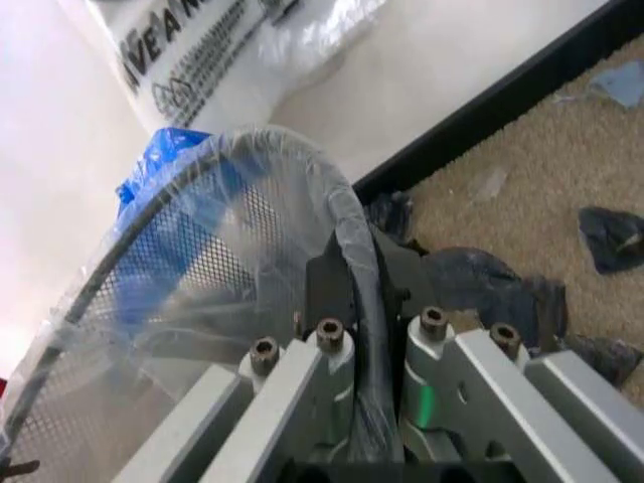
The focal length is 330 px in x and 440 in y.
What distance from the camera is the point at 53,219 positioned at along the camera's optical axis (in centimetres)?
45.6

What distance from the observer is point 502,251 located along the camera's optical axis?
34.8cm

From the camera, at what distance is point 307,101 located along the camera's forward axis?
378 millimetres

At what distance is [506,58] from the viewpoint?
37.7cm

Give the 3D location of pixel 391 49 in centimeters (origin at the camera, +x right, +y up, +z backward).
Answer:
(8.1, 16.0, -36.0)

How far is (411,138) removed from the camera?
0.425m

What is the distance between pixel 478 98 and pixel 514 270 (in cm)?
16.7

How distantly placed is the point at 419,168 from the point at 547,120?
151 millimetres

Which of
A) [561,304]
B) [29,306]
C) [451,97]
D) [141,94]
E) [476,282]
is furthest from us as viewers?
[29,306]

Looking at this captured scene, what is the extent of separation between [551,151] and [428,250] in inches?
6.16

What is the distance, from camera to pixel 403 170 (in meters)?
0.441

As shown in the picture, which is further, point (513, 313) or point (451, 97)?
point (451, 97)

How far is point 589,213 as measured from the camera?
315 millimetres

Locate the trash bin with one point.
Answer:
(216,262)

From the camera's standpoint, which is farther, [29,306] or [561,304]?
[29,306]

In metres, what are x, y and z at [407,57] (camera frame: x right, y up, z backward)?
(0.099, 0.156, -0.367)

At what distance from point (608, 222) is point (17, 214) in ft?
2.297

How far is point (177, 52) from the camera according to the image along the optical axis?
0.261 m
